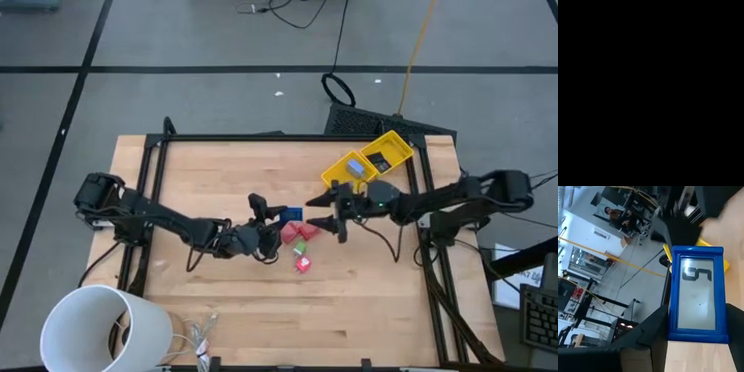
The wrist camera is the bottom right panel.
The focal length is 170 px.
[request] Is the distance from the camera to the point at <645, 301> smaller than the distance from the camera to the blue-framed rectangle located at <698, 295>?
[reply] no
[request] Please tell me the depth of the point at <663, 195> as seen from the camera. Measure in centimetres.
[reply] 18.0 cm or so.
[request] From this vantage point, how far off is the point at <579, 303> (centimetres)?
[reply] Somewhere near 277.8 cm.
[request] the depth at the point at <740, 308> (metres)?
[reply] Close to 0.270 m.
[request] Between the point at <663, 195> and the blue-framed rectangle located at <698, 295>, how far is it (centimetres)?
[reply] approx 13.1 cm
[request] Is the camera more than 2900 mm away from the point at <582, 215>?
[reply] yes
